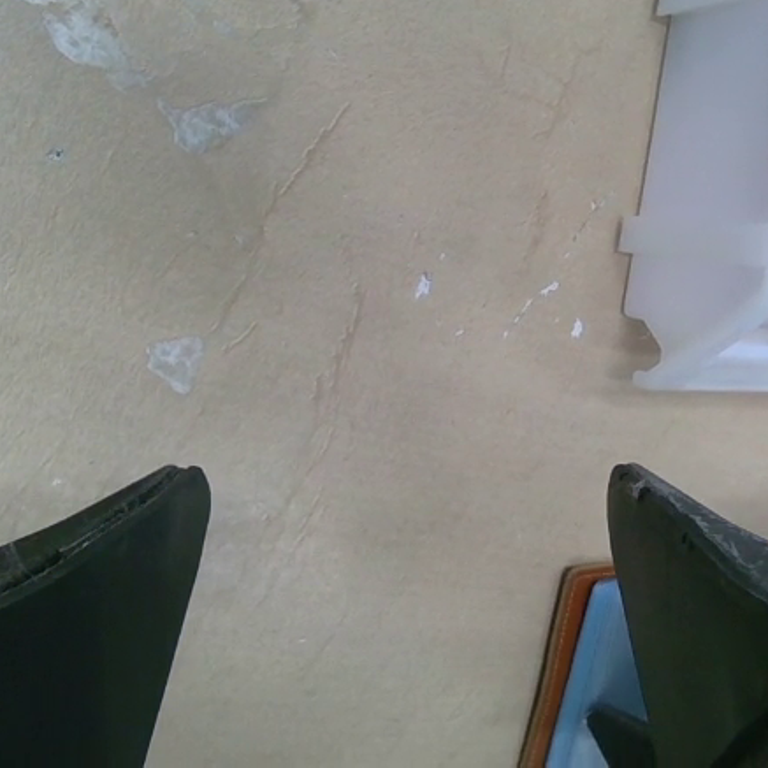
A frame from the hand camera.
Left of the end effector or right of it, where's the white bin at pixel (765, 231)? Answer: right
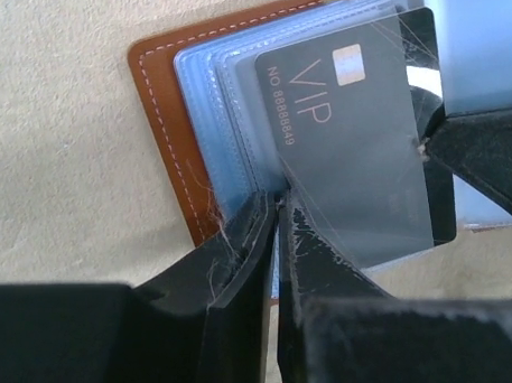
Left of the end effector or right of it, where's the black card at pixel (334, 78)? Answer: right
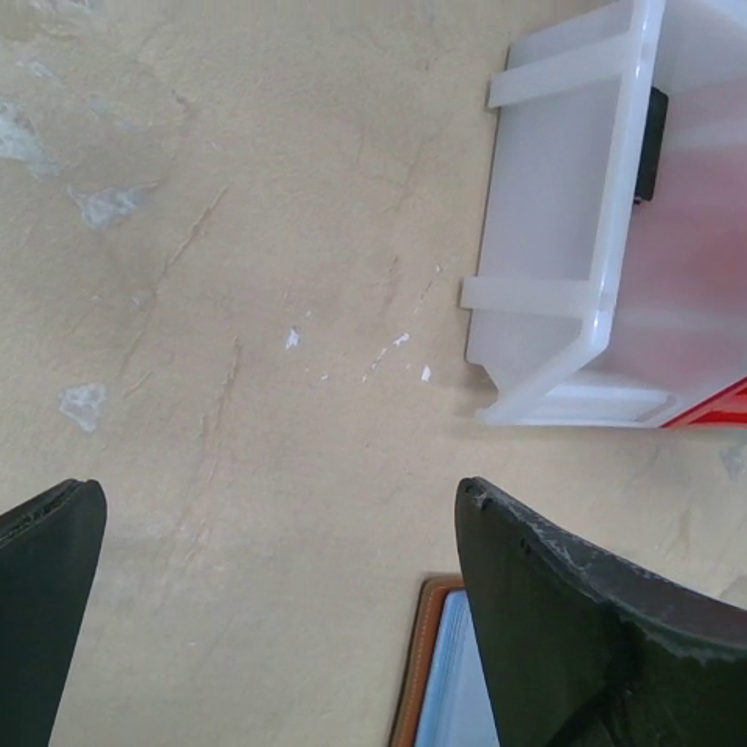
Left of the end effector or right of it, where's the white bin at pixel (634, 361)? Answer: right
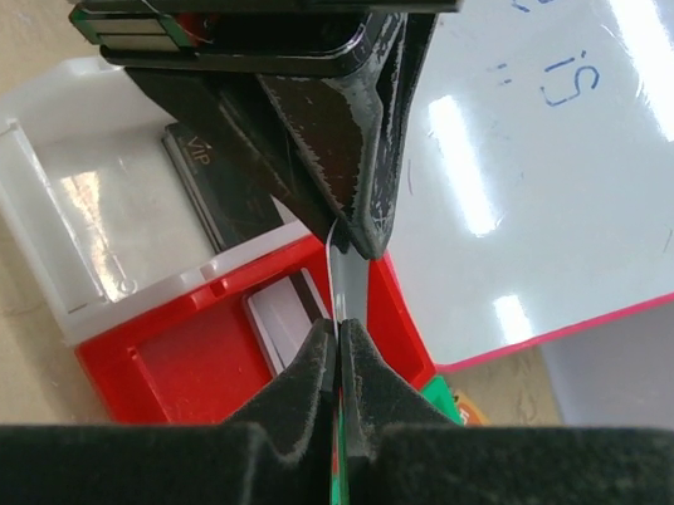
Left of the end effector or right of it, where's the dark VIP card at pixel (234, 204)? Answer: left
